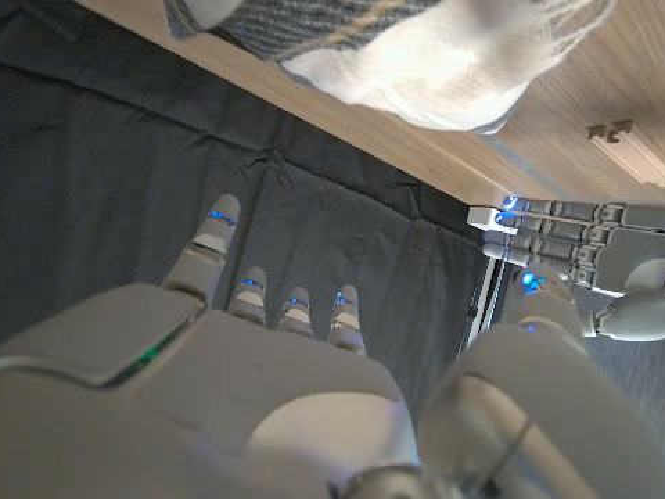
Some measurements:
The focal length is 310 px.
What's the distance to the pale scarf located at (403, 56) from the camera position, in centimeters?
14.0 cm or so.
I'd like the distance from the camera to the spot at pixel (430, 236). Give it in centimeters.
I'd say 85.8 cm.
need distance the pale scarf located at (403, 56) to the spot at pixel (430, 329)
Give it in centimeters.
Roughly 90.7 cm.
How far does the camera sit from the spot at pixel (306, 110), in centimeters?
Close to 52.2 cm.
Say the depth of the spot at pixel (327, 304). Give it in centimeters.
It's roughly 77.3 cm from the lens.
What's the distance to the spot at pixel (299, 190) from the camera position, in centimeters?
About 68.0 cm from the camera.
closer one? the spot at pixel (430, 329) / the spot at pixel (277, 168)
The nearer one is the spot at pixel (277, 168).
